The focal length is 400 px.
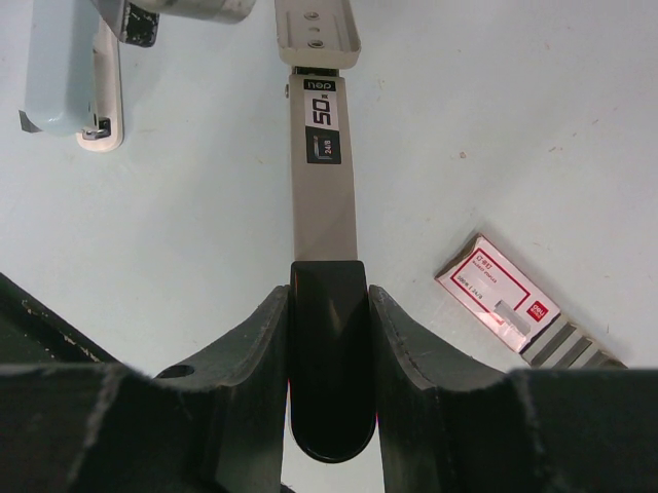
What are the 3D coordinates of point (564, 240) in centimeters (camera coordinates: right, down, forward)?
(14.9, -0.5, 25.6)

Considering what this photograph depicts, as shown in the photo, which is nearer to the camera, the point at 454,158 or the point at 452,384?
the point at 452,384

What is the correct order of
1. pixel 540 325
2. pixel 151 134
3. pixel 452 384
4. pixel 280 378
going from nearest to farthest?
pixel 452 384, pixel 280 378, pixel 540 325, pixel 151 134

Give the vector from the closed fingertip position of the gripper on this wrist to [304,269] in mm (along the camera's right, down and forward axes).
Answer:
(-9, -10, -9)

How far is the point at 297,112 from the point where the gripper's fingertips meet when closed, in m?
0.075

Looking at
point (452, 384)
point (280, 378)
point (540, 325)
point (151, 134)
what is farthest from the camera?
point (151, 134)

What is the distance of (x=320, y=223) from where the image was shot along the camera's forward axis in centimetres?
15.0

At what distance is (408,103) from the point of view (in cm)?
26.2

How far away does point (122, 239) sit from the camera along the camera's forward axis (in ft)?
0.918

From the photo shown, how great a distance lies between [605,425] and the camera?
0.031m

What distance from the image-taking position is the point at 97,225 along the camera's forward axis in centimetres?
28.1

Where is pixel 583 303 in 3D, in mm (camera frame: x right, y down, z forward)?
(161, 35, 257)

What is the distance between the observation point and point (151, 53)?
27.4 cm

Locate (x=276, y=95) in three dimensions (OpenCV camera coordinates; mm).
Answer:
(-39, -103, 268)

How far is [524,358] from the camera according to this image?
0.841 feet

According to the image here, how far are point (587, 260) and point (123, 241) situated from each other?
311 millimetres

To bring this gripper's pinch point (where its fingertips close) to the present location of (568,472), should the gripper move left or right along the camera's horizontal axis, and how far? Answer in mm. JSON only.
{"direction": "right", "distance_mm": 19}

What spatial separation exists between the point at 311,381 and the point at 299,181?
0.239 ft

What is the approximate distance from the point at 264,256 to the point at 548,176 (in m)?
0.192

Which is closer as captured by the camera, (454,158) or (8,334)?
(454,158)

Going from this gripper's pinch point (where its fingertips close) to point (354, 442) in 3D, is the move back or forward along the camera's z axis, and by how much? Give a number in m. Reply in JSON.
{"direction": "back", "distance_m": 0.025}

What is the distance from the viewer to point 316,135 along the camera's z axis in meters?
0.160

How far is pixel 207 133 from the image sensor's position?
272 mm

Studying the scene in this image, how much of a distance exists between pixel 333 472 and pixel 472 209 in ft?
0.658

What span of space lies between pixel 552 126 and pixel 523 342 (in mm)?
139

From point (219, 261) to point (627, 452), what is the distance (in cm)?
26.4

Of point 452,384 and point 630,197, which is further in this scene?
point 630,197
